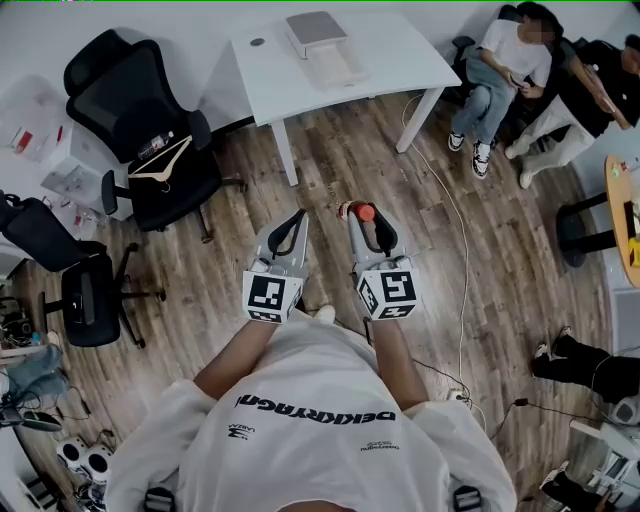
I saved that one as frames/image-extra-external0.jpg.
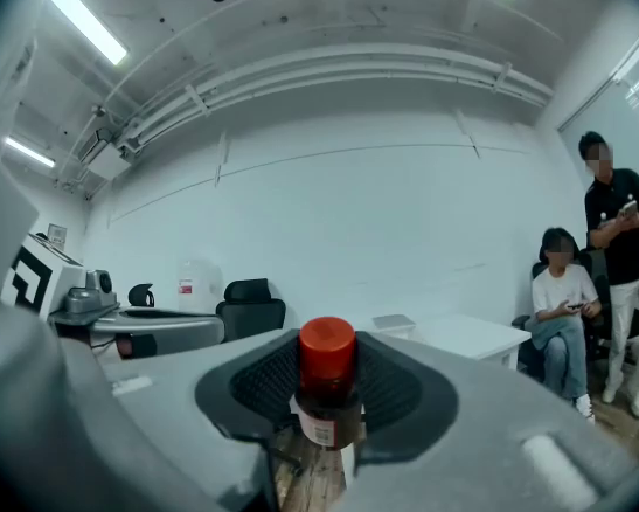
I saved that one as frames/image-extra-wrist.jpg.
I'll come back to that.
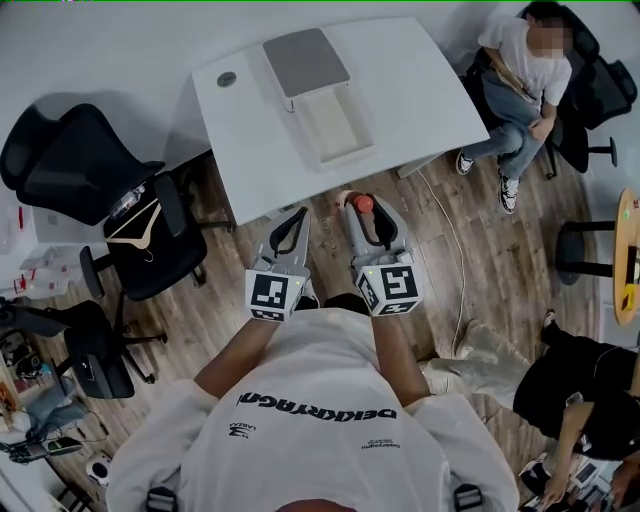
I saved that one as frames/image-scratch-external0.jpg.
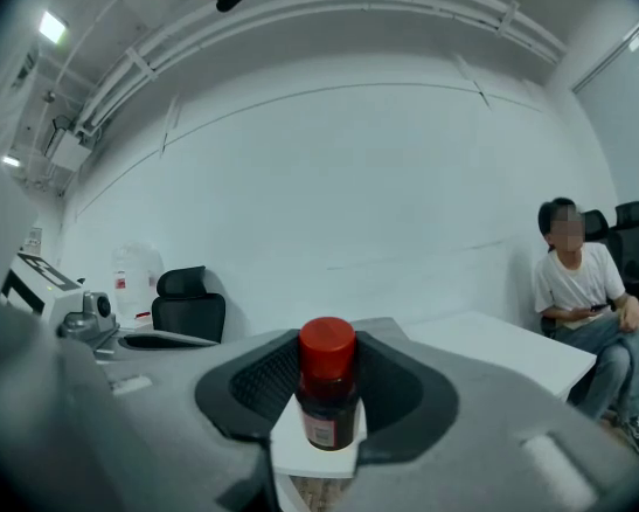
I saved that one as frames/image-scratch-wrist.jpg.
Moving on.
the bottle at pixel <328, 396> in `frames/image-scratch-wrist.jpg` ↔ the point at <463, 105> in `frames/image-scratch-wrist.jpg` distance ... 5.1 ft
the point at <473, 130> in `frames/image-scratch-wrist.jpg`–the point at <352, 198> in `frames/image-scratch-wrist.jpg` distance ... 3.1 ft
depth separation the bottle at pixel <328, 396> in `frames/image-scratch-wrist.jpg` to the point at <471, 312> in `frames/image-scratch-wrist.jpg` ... 1.9 ft
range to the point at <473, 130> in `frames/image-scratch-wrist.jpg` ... 2.3 ft
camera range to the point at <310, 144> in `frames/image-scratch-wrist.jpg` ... 2.8 ft
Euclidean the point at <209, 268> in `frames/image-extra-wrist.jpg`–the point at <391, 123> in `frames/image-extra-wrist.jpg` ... 6.7 ft
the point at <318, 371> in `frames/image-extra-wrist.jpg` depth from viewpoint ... 0.3 ft
